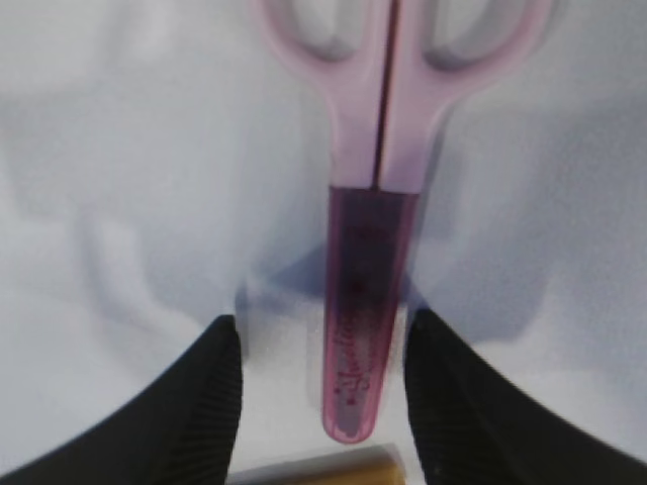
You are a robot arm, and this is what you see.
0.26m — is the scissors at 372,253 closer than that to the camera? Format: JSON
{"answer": true}
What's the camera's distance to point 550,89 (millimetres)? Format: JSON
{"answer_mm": 94}
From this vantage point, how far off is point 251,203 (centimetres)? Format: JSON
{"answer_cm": 11.0}
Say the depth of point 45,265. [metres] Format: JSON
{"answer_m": 0.123}
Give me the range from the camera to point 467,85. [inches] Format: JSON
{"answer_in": 3.7}
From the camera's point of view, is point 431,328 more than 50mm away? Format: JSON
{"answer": true}
